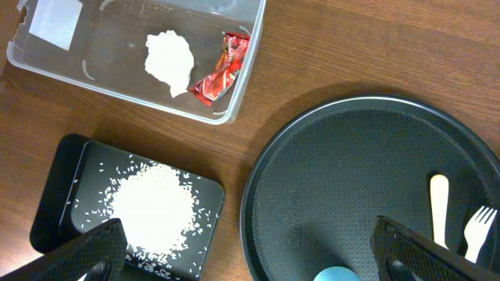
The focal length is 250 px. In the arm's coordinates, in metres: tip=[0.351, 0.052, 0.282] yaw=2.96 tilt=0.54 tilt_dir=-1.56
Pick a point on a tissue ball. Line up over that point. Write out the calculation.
Tissue ball: at (169, 61)
Going straight down, the gripper lands at: (272, 178)
Gap right in the picture: about -0.157 m
Gap up in the picture: about 0.178 m
Picture right, in the arm's axes = (cos(yaw), sin(yaw)) = (cos(2.96), sin(2.96)) = (-0.984, 0.181)
Picture up, in the arm's axes = (-sin(yaw), cos(yaw)) = (-0.181, -0.984)
Move = gap right * picture right + gap up * picture up = -0.157 * (-0.984, 0.181) + 0.178 * (-0.181, -0.984) = (0.122, -0.204) m
Goal = tip + move = (0.351, 0.052) + (0.122, -0.204) = (0.473, -0.152) m
Length of the move = sqrt(0.122^2 + (-0.204)^2) = 0.238 m
Lined up before the move (within 0.02 m)? 0.238 >= 0.02, so no
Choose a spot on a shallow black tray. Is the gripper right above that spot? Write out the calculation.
Shallow black tray: at (71, 152)
Going straight down, the gripper lands at: (272, 178)
Gap right in the picture: about -0.324 m
Gap up in the picture: about 0.037 m
Picture right, in the arm's axes = (cos(yaw), sin(yaw)) = (cos(2.96), sin(2.96)) = (-0.984, 0.181)
Picture up, in the arm's axes = (-sin(yaw), cos(yaw)) = (-0.181, -0.984)
Move = gap right * picture right + gap up * picture up = -0.324 * (-0.984, 0.181) + 0.037 * (-0.181, -0.984) = (0.312, -0.095) m
Goal = tip + move = (0.351, 0.052) + (0.312, -0.095) = (0.663, -0.043) m
Length of the move = sqrt(0.312^2 + (-0.095)^2) = 0.326 m
Lined up (within 0.02 m)? 0.326 >= 0.02, so no
